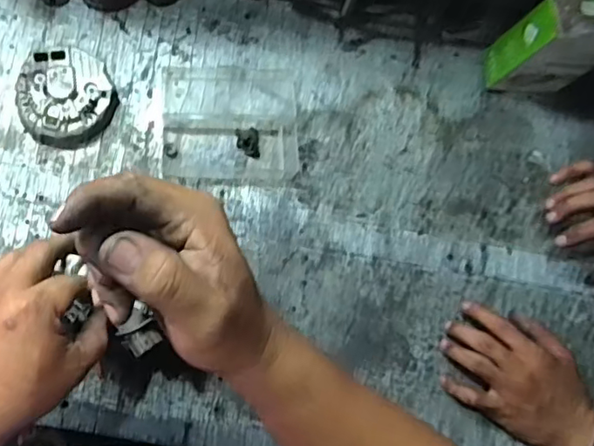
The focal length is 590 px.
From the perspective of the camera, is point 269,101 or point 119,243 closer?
point 119,243

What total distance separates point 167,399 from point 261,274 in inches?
6.82

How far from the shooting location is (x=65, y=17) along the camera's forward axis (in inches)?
27.91

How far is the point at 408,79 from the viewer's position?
0.790 meters

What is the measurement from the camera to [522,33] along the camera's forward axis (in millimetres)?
733

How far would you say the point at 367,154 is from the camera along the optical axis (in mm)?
745

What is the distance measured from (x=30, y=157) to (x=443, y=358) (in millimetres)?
518

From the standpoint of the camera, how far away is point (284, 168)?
0.709 metres

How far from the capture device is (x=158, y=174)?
2.225 ft

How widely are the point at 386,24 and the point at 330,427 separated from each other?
1.957 ft

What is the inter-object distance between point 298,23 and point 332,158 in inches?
7.50

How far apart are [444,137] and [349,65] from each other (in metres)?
0.146

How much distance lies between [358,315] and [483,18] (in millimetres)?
415

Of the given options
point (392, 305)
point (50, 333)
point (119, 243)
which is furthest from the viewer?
point (392, 305)

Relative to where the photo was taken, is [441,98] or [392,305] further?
[441,98]

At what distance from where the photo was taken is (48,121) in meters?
0.636

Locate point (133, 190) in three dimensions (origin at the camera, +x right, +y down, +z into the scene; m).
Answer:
(-0.082, -0.016, 0.286)

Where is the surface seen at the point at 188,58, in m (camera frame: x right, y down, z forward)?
(-0.137, -0.206, 0.730)

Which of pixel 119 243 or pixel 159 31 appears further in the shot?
pixel 159 31

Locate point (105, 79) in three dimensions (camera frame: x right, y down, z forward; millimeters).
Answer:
(-224, -168, 665)

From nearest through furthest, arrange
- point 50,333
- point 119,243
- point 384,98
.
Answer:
point 119,243, point 50,333, point 384,98

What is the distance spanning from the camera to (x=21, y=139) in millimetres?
648

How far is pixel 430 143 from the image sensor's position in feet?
2.524
